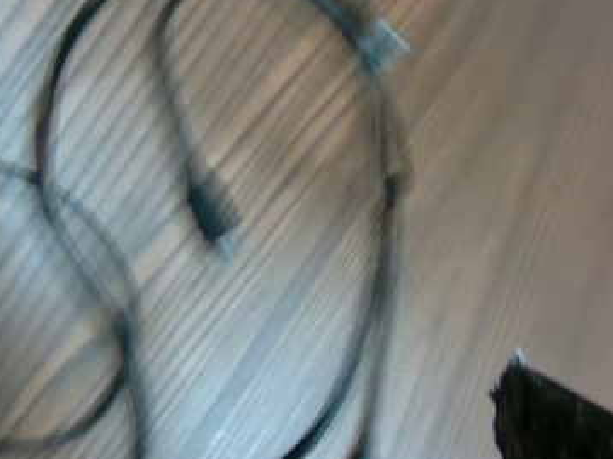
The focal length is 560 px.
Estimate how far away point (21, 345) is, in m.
0.215
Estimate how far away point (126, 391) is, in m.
0.232
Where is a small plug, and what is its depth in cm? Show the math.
Location: (211, 206)
Endpoints: (201, 181), (230, 254)
Size in the image = √((230 − 201)² + (254 − 181)²) = 79 px
True size ≈ 3.6 cm
Distance = focal length × true size ÷ size in the image = 560 × 3.6 ÷ 79 = 25.5 cm
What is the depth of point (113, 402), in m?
0.229
